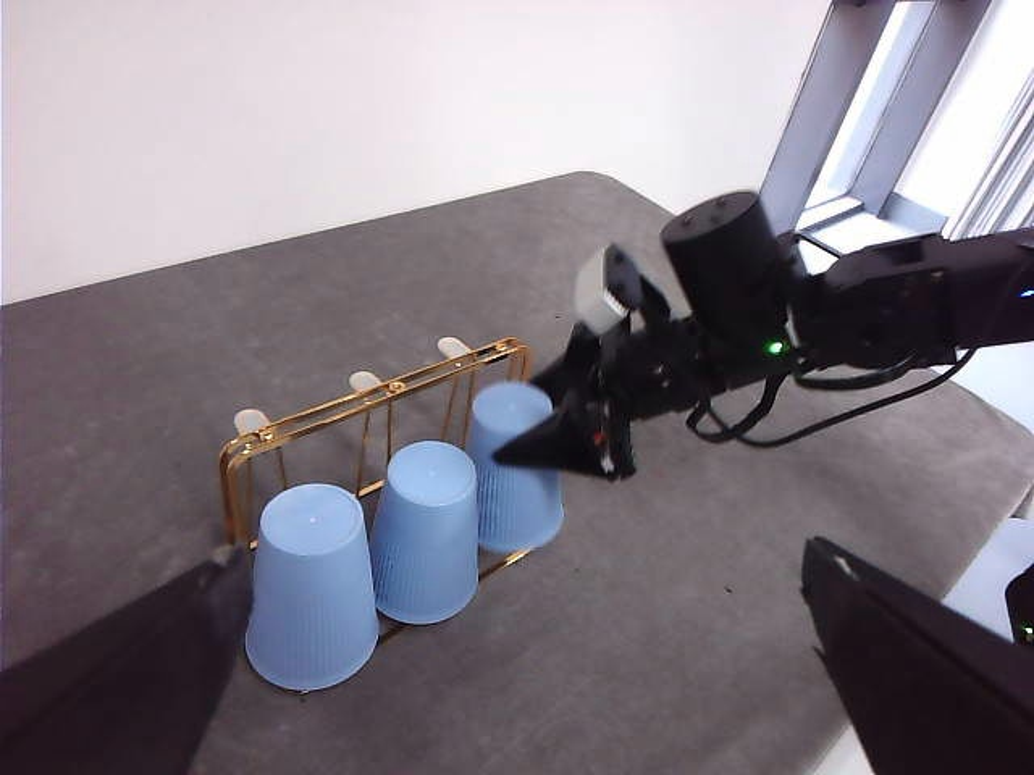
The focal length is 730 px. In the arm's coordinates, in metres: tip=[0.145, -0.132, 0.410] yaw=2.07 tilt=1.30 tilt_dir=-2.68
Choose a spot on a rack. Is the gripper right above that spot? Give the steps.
Rack: at (374, 404)
Where the gripper would land: below the picture
Offset right in the picture ~ -0.073 m
Offset up in the picture ~ 0.293 m
Picture right, in the arm's axes = (cos(yaw), sin(yaw)) = (cos(2.07), sin(2.07)) = (-0.479, 0.878)
Picture up, in the arm's axes = (-sin(yaw), cos(yaw)) = (-0.878, -0.479)
Move = offset right * picture right + offset up * picture up = -0.073 * (-0.479, 0.878) + 0.293 * (-0.878, -0.479) = (-0.222, -0.204) m
New position = tip + move = (0.145, -0.132) + (-0.222, -0.204) = (-0.077, -0.336) m
Distance to move = sqrt((-0.222)**2 + (-0.204)**2) = 0.301 m
Lined up (within 0.02 m)? 0.301 >= 0.02, so no
